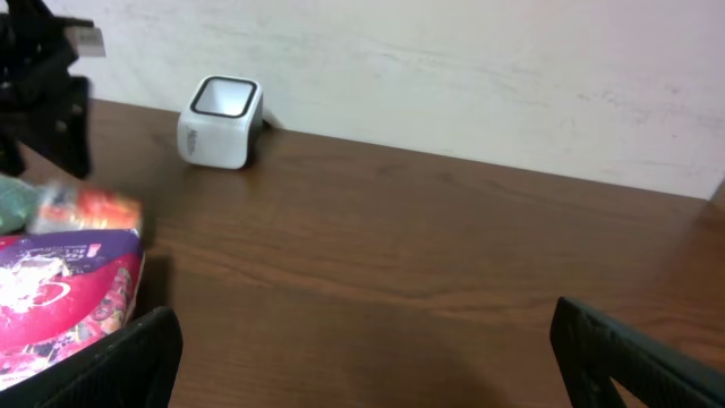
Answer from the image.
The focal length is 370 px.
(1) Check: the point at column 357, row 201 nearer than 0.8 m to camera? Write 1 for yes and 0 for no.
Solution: 1
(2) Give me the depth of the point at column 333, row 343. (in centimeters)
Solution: 28.1 cm.
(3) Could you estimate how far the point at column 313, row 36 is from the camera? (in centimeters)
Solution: 53.8 cm.
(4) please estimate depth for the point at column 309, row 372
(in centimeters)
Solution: 25.8 cm.
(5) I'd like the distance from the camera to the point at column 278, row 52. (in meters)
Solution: 0.553 m.
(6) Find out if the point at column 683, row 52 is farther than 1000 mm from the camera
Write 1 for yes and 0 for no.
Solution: 0
